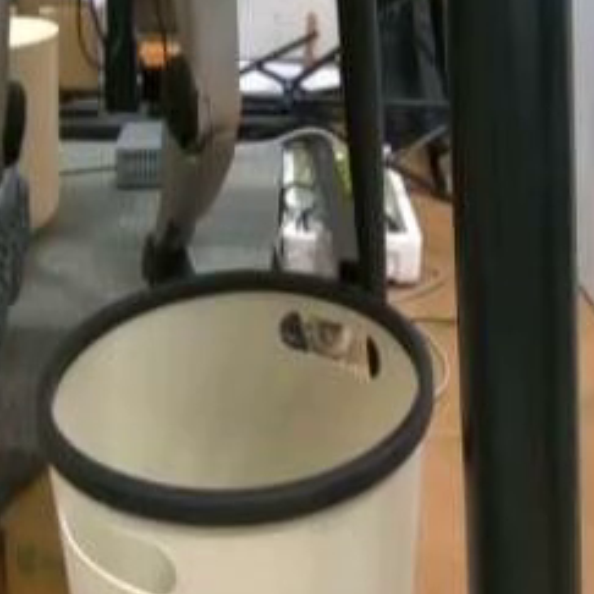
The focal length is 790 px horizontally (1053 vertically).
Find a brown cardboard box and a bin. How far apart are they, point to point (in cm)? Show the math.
Brown cardboard box: at (35, 561), depth ≈ 71.2 cm
Bin: at (235, 419), depth ≈ 57.3 cm
Gap in the image plane ≈ 22.8 cm
Depth gap = 71.2 - 57.3 = 13.9 cm
Distance = √(gap in the image plane² + depth gap²) = √(22.8² + 13.9²) = 26.7 cm
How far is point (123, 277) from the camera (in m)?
1.333
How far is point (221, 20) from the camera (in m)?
1.005
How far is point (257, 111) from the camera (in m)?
1.995
